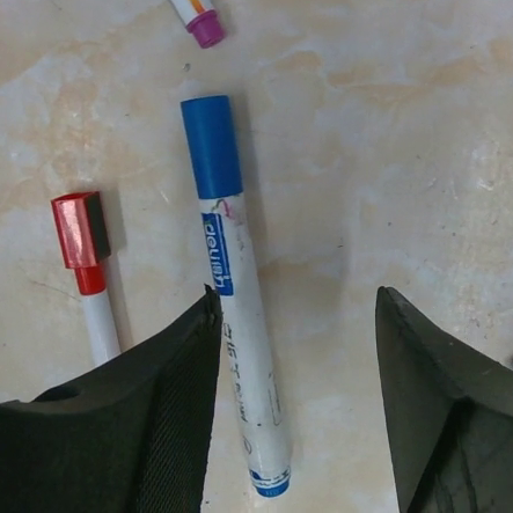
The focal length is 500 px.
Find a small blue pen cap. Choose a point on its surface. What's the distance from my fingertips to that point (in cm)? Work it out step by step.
Where the fingertips would meet: at (302, 300), depth ≈ 14.9 cm
Small blue pen cap: at (206, 114), depth ≈ 15.2 cm
Forward = object depth - fingertip depth = 15.2 - 14.9 = 0.3 cm
Right of the fingertips ≈ -2.9 cm
Down from the fingertips ≈ -5.6 cm
Distance = sqrt(forward^2 + right^2 + down^2) = sqrt(0.3^2 + (-2.9)^2 + (-5.6)^2) = 6.3 cm
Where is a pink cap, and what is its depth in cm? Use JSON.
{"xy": [203, 27], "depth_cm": 15.0}
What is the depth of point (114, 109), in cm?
16.4
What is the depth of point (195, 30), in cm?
15.1
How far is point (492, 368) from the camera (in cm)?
8.8
